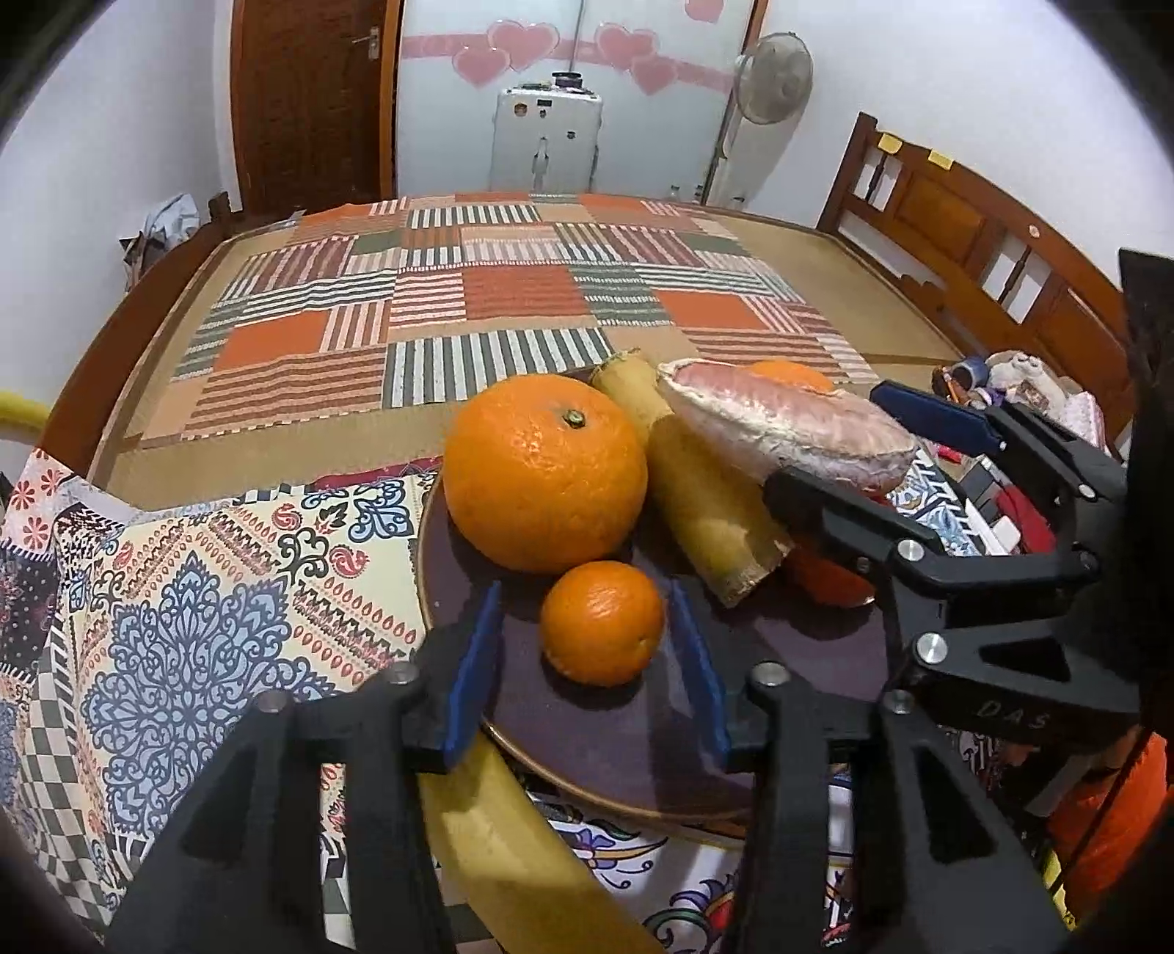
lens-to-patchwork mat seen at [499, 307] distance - 621 millimeters
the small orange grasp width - 36 millimeters
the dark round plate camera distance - 114 millimeters
